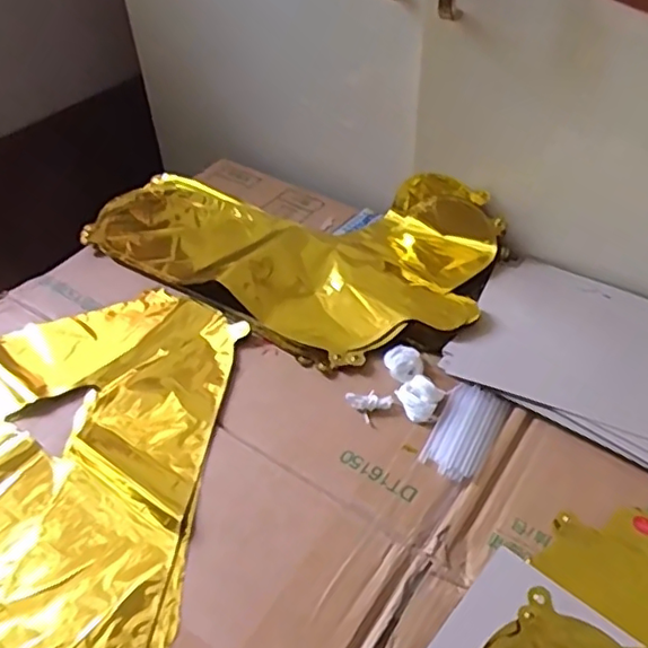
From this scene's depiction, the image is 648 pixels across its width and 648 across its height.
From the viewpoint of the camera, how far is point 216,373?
1.849 ft

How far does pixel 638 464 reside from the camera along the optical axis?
494 millimetres

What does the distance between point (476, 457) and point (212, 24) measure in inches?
35.80

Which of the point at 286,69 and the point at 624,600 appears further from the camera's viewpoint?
the point at 286,69

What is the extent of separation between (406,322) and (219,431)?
193 mm

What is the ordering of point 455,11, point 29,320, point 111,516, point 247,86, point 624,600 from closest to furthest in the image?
point 624,600, point 111,516, point 455,11, point 29,320, point 247,86

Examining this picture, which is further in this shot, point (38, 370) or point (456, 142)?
point (456, 142)

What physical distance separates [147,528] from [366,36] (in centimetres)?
106.0

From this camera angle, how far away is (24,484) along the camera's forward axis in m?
0.494

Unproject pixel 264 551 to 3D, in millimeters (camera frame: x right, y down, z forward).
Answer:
(-41, 157, 456)

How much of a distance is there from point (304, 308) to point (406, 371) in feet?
0.376

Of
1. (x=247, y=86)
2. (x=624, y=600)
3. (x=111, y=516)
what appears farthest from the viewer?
(x=247, y=86)

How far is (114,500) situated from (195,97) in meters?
0.835

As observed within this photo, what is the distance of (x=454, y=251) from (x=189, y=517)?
0.374m

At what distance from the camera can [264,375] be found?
572mm

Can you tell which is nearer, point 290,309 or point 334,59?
point 290,309

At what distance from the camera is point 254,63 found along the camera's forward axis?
1.195 metres

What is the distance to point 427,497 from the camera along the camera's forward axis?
48.3cm

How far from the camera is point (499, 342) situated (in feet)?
1.893

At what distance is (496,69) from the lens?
0.602 meters

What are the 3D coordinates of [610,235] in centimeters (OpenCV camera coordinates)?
(28.8, -8.9, 66.3)

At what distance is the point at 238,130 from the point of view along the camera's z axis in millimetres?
1234

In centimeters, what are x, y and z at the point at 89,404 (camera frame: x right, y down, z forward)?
(-19.6, 6.7, 55.0)
